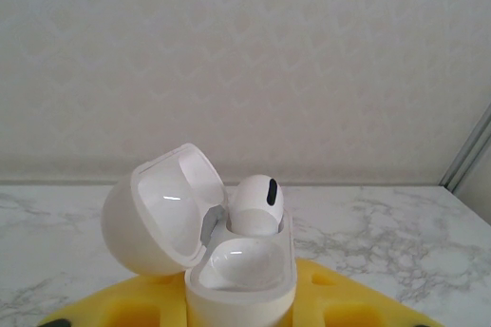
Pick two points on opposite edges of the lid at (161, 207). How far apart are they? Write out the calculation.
Actual size ~ 2.1 cm
Opposite edges: (140, 165), (190, 266)
Apparent size = sqrt((190 - 140)**2 + (266 - 165)**2) = 113 px
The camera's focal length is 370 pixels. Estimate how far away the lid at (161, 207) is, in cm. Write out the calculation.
Distance = focal length * actual size / apparent size = 370 * 2.1 / 113 = 6.9 cm
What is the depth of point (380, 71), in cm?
64.2
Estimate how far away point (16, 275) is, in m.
0.396
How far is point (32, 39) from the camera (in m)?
0.441
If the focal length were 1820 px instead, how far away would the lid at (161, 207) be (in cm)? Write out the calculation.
Distance = focal length * actual size / apparent size = 1820 * 2.1 / 113 = 33.8 cm
